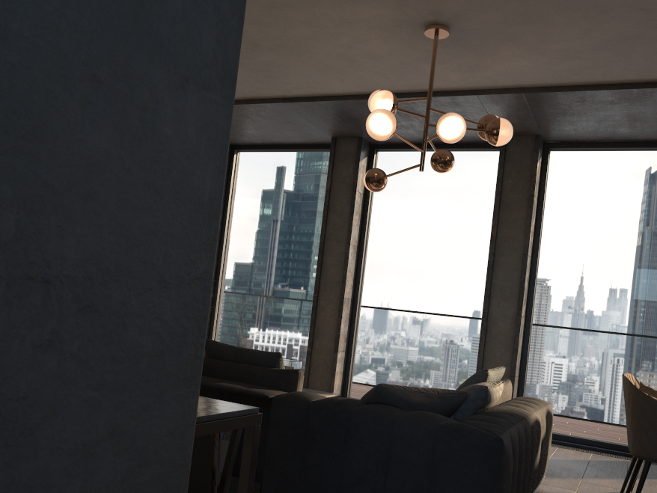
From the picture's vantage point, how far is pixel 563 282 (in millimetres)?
6622

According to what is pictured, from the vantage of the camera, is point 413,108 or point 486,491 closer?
point 486,491

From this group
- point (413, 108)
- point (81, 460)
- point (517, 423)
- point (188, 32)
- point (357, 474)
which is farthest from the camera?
point (413, 108)

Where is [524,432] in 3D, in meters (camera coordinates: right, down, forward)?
(0.98, 0.93, 3.25)

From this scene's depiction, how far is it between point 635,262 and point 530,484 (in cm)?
357

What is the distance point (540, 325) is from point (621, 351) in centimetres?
79

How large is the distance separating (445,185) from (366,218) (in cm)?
96

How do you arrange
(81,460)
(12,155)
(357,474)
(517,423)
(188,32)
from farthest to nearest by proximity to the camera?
(517,423), (357,474), (188,32), (81,460), (12,155)

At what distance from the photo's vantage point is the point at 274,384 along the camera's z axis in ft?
11.3

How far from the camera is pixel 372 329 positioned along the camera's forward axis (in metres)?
7.40

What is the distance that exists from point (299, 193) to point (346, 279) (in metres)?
1.36

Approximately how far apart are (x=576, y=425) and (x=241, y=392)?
14.3 feet

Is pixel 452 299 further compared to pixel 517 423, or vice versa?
pixel 452 299

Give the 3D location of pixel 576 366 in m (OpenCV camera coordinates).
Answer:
(2.44, 1.19, 6.45)

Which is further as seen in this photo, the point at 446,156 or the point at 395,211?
the point at 395,211

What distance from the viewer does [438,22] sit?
4.61 m

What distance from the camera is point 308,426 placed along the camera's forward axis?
3070 millimetres

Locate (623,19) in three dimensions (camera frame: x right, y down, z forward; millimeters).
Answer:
(1856, -1424, 4277)

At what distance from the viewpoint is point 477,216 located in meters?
7.09

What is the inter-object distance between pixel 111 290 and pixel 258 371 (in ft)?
9.51

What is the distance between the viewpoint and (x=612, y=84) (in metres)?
5.31

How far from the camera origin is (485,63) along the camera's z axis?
520cm

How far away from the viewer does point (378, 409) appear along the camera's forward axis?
2993 millimetres
